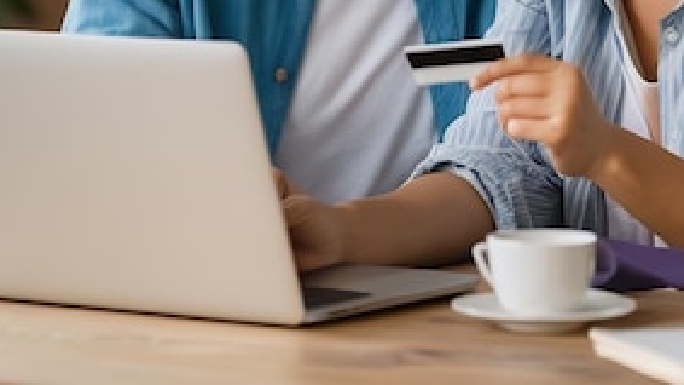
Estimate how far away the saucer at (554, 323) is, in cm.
256.2
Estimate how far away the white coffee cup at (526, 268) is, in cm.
254.3
